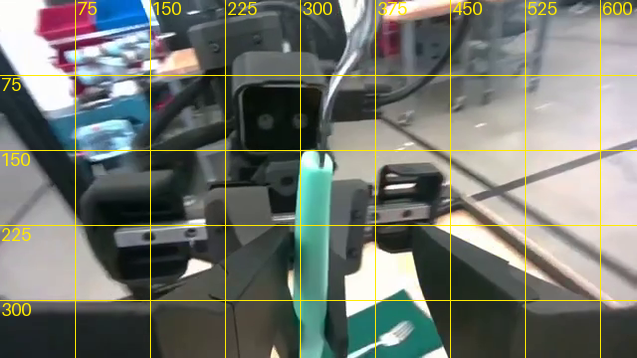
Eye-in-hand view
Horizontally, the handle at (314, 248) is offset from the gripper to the left.
